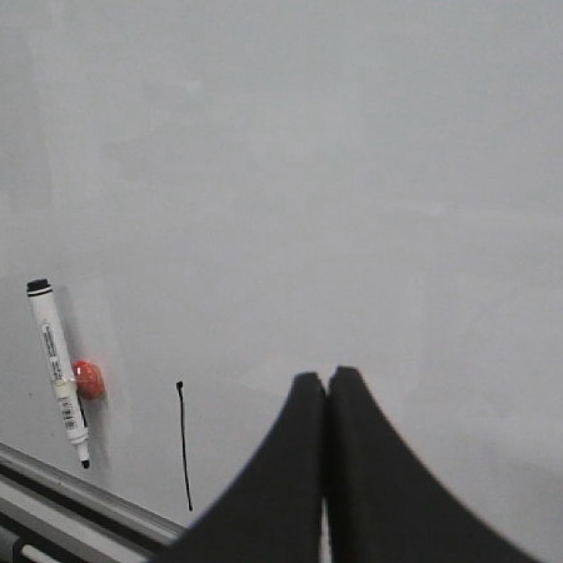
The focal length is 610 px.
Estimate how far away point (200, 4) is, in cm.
31.1
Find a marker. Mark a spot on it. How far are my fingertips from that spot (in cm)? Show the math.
Where the fingertips would meet: pixel (334, 416), depth ≈ 11.7 cm
Marker: pixel (40, 293), depth ≈ 40.2 cm
Forward = object depth - fingertip depth = 40.2 - 11.7 = 28.5 cm
Right of the fingertips ≈ -19.0 cm
Down from the fingertips ≈ -0.3 cm
Distance = sqrt(forward^2 + right^2 + down^2) = sqrt(28.5^2 + (-19.0)^2 + (-0.3)^2) = 34.3 cm
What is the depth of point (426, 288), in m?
0.277
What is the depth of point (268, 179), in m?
0.311
